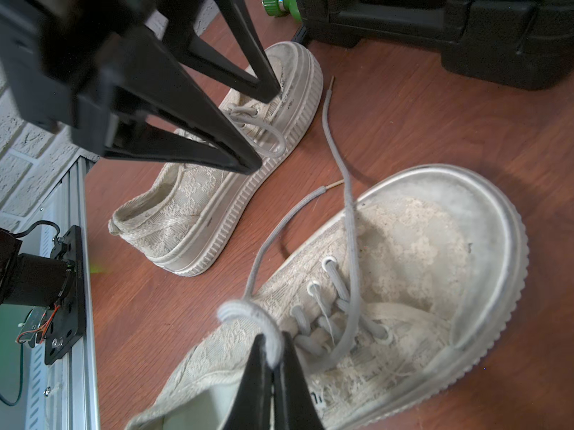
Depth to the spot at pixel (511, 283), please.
Around 4.0 in.
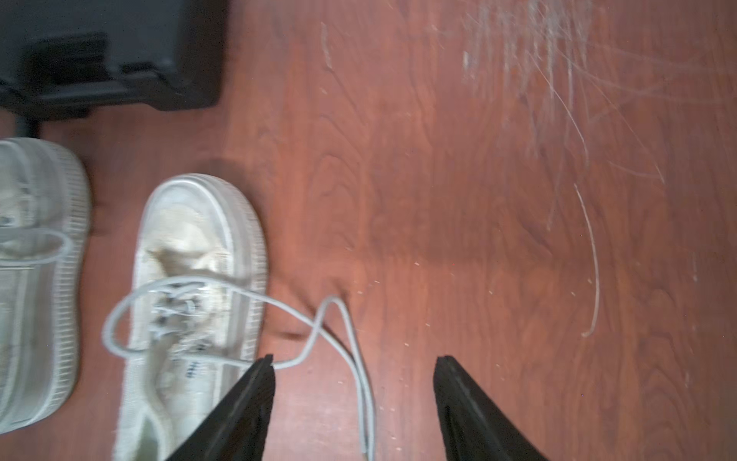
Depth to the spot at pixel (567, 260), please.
Around 8.6 in.
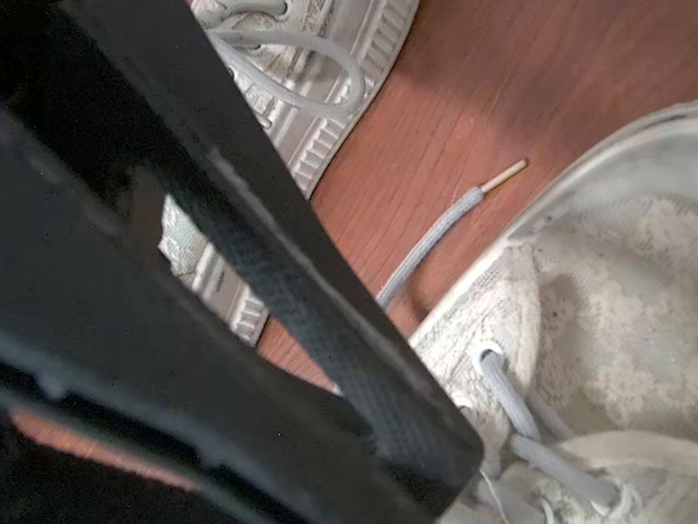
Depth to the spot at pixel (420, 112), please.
Around 8.7 in.
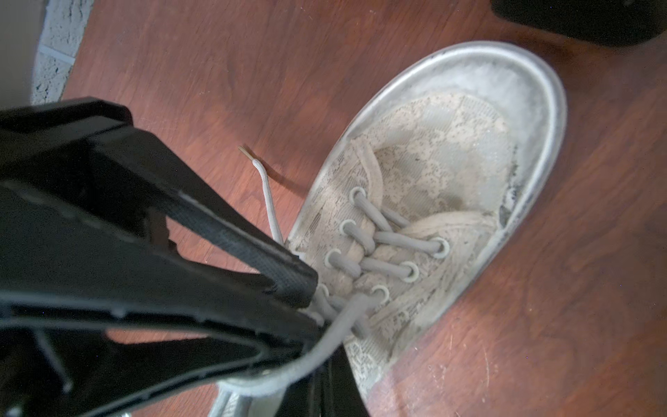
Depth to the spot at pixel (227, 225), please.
Around 2.8 in.
